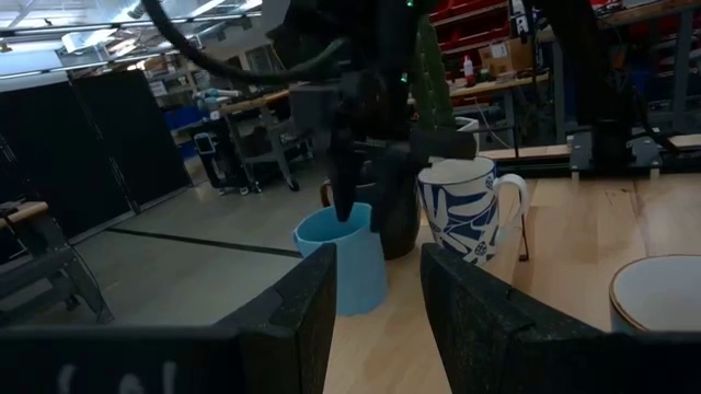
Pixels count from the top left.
(1) Up or down, going by the wrist camera, to point the end effector at the blue mug at (362, 274)?
Solution: down
(2) How far forward must the end effector still travel before its fingertips come level with the blue mug at (362, 274), in centimetres? Just the number.
Solution: 21
(3) how much left or right till im lined up with the dark mug at (400, 228)
Measure in centimetres. Just the number. Positive means right.
Solution: 5
(4) Given the gripper's current pointing direction, how far ahead of the fingertips is the dark mug at (400, 228), in centimetres? Just the number.
Solution: 30
